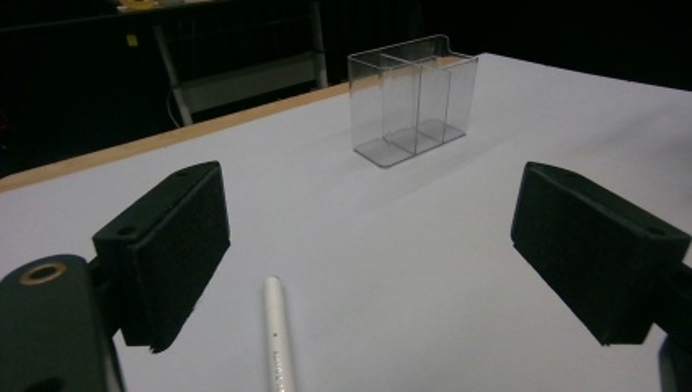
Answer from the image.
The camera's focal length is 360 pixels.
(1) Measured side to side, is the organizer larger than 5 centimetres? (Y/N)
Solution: Y
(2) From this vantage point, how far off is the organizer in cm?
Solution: 33.3 centimetres
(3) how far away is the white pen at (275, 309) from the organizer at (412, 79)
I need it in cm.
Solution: 23.8 centimetres
